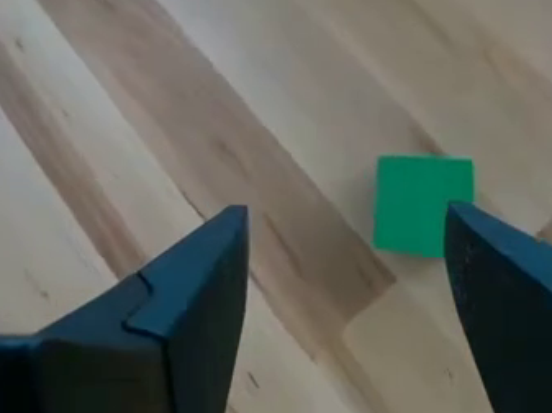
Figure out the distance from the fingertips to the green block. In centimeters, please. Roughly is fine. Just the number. 7
